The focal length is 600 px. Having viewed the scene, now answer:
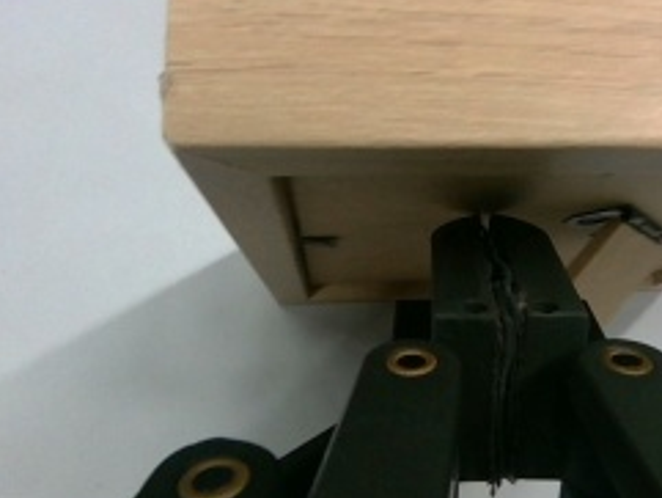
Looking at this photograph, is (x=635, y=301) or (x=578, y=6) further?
(x=635, y=301)

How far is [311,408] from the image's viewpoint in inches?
6.06

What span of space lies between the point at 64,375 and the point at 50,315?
0.019 m

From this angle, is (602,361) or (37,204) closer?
(602,361)

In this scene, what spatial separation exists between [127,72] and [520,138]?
208 mm

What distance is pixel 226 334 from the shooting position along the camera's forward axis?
168 millimetres

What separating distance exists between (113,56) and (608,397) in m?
0.227

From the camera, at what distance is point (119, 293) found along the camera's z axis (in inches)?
6.93

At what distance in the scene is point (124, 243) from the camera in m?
0.186

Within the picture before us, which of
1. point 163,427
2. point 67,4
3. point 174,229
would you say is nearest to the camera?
point 163,427

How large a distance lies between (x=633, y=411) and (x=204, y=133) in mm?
49

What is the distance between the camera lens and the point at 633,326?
0.164 m

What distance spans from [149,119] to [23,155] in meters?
0.040

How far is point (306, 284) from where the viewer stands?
0.505 ft

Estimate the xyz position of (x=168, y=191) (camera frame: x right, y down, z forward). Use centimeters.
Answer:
(-5.0, -1.8, 19.8)

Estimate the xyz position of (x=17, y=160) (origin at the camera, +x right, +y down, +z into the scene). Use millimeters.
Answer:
(-98, -28, 206)

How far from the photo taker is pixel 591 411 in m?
0.060

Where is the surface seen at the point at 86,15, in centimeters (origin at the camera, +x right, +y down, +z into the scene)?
(-9.5, -9.3, 25.2)

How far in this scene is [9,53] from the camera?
0.237 m

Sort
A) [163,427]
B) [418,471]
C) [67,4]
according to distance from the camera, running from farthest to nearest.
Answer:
[67,4], [163,427], [418,471]

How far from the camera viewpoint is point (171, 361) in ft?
0.536

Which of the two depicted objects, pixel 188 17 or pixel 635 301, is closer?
pixel 188 17

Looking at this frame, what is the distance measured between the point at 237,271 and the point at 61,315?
0.047m
